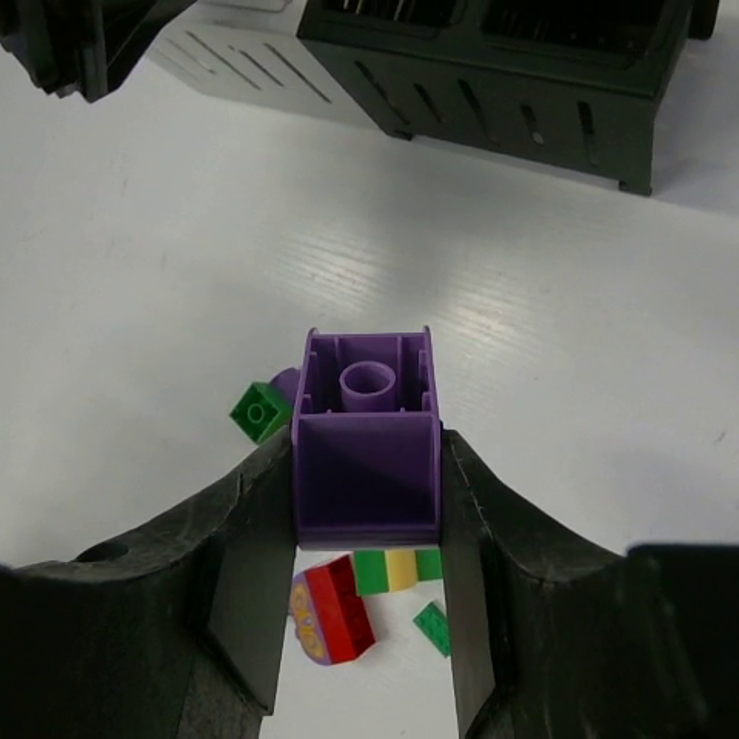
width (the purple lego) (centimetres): 3.2
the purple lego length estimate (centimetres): 5.4
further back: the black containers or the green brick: green brick
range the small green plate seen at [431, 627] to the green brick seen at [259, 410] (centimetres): 18.8
